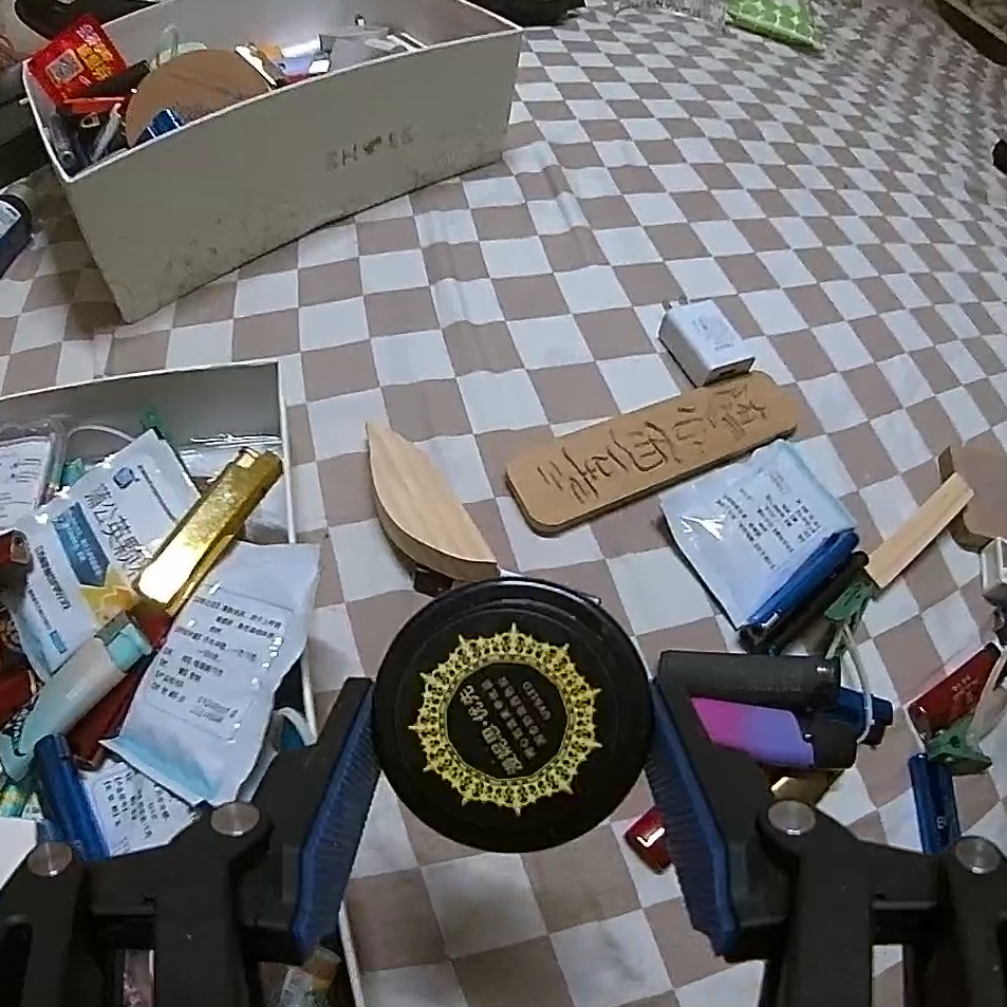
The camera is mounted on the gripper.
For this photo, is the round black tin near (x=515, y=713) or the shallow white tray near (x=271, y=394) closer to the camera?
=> the round black tin
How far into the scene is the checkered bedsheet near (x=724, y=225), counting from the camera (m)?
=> 0.420 metres
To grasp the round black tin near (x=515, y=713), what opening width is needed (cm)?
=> 4.7 centimetres
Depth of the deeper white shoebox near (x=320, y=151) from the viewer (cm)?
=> 33.3 centimetres
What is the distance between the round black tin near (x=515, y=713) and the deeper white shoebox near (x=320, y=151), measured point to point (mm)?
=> 364 millimetres
